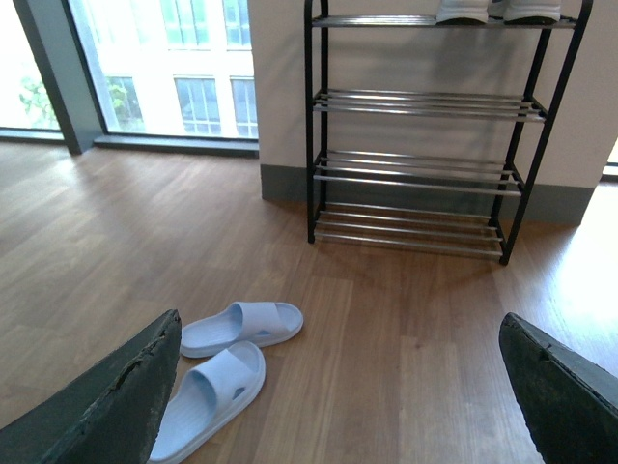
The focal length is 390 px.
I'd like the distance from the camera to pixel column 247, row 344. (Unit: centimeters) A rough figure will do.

It's about 69 cm away.

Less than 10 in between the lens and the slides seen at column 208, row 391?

No.

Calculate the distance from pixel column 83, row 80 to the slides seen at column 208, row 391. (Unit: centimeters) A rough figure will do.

I'd say 154 cm.

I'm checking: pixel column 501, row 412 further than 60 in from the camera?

No.

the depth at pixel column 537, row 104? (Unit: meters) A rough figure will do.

Pixel column 537, row 104 sits about 0.86 m away.

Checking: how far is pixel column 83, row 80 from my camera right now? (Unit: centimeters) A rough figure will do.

Looks like 159 cm.

